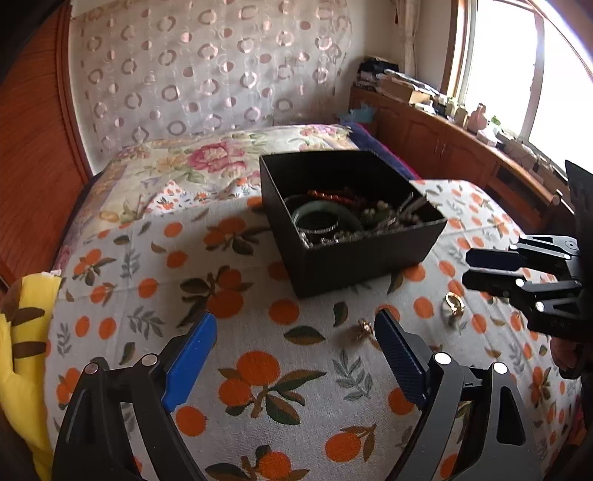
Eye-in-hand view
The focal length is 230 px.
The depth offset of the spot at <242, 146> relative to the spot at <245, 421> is 86.4 centimetres.
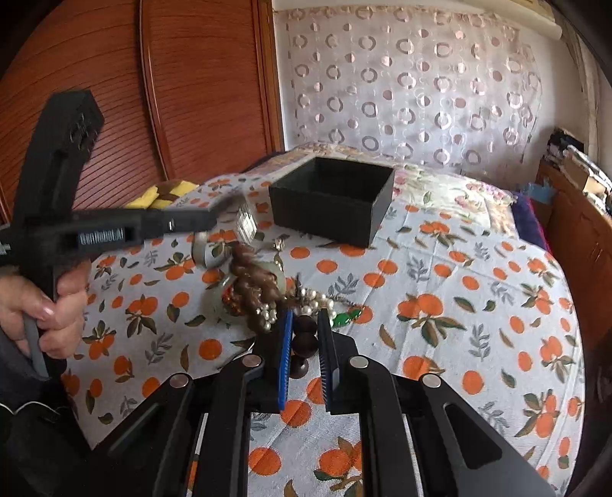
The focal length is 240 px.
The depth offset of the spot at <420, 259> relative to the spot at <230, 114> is -75.1 centimetres.
